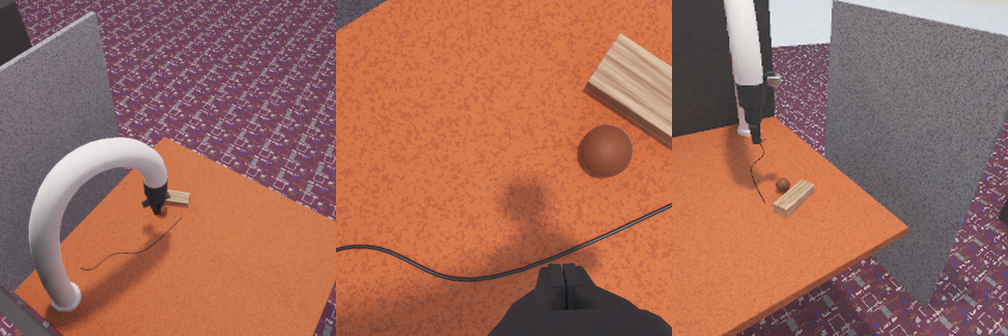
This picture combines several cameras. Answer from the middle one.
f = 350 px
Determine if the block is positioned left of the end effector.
Nope.
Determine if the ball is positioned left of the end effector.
Nope.
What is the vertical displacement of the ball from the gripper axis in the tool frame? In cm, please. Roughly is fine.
up by 7
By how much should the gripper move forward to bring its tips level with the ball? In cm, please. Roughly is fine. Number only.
10
